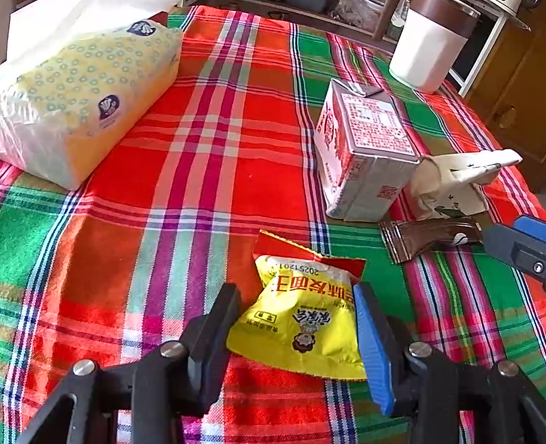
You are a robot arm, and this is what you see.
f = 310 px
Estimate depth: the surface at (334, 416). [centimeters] 10.4 centimeters.
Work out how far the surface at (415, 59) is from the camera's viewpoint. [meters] 0.307 meters.
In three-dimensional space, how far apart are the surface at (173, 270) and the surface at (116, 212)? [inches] 1.8 inches.
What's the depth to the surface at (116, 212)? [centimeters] 14.1 centimeters.
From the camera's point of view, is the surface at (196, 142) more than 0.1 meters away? Yes.
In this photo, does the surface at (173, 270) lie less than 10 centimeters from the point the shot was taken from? No.
